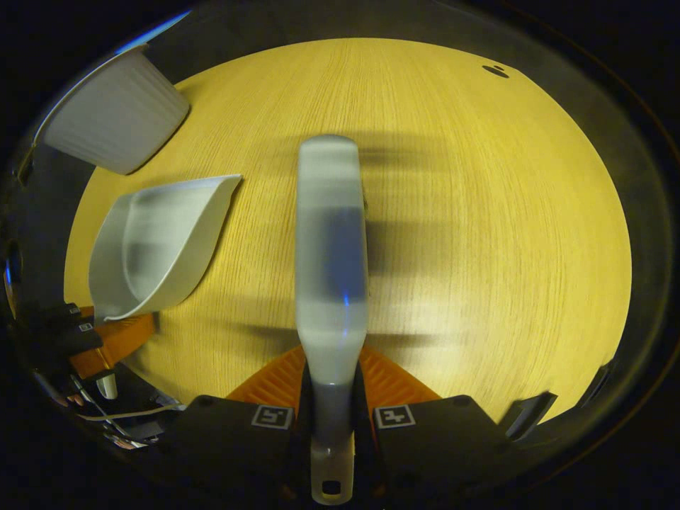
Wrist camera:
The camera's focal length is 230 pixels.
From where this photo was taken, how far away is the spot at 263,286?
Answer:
approximately 16.2 cm
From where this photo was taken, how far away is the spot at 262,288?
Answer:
approximately 16.2 cm
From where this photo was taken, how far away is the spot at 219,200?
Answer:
approximately 15.6 cm
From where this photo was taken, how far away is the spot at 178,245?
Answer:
approximately 17.6 cm
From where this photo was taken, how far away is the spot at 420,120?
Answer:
approximately 17.4 cm
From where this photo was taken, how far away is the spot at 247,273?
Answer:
approximately 16.5 cm
